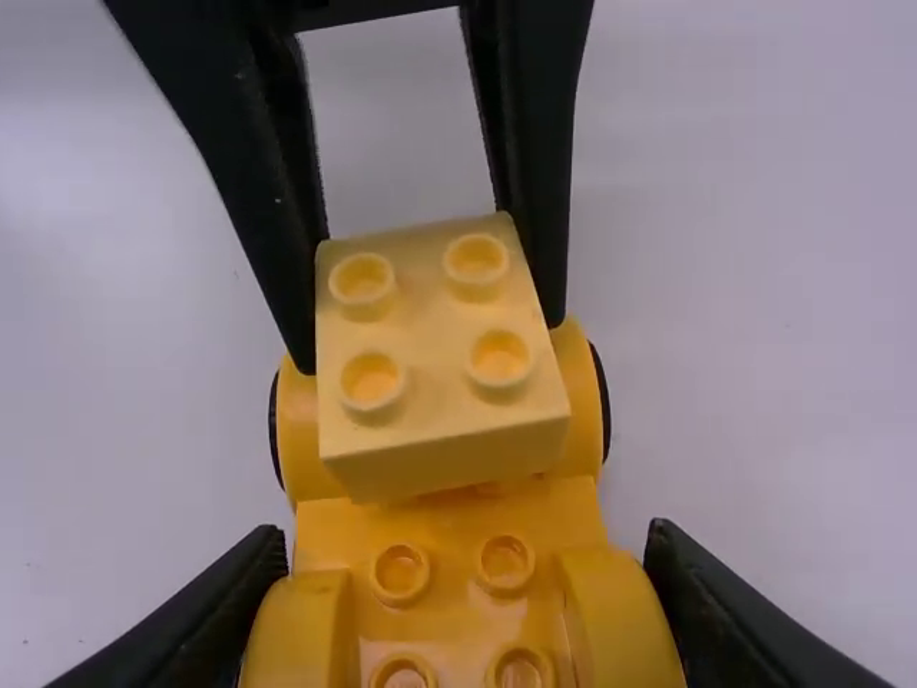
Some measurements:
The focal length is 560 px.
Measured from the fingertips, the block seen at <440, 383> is 3.5 cm away.
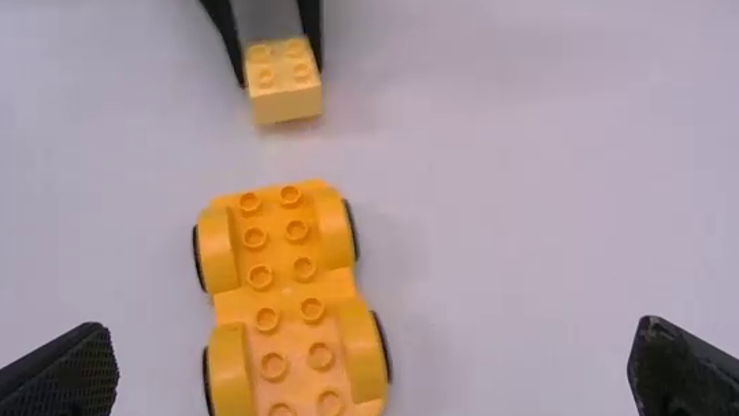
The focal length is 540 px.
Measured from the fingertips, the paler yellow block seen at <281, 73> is 17.3 cm away.
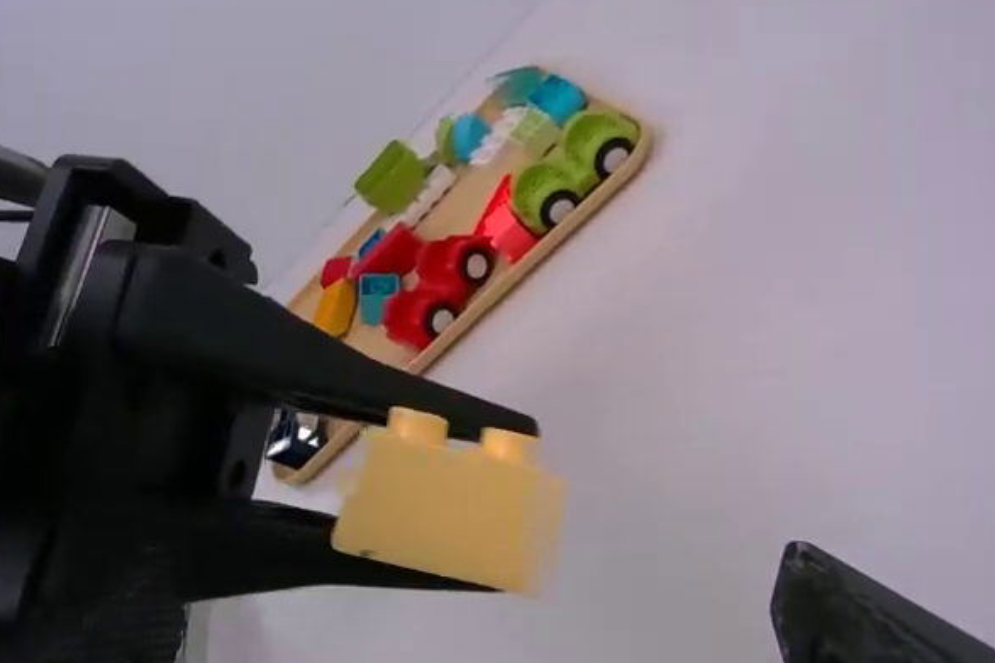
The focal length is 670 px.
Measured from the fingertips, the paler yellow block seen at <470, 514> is 1.4 cm away.
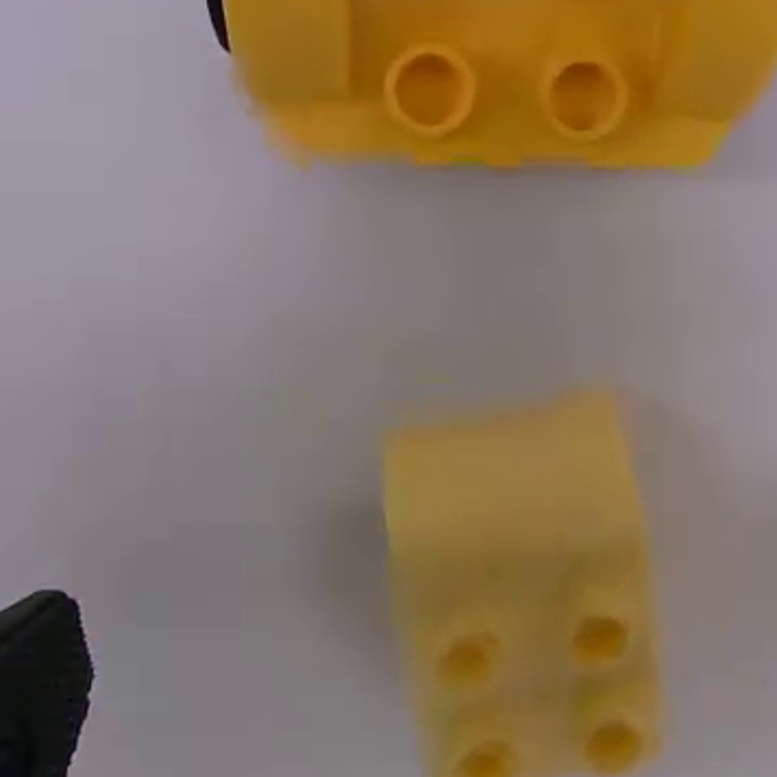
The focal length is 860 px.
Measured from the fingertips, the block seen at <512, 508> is 1.5 cm away.
